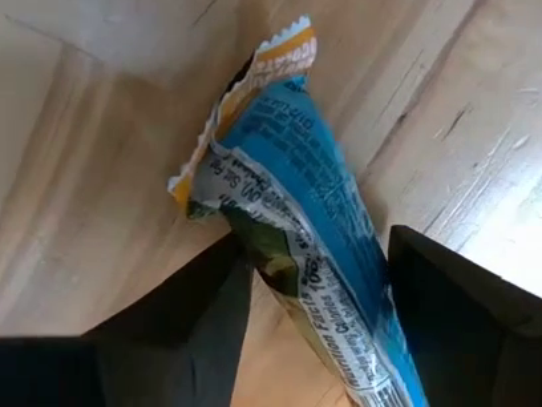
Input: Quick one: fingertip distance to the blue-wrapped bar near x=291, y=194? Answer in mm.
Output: 35
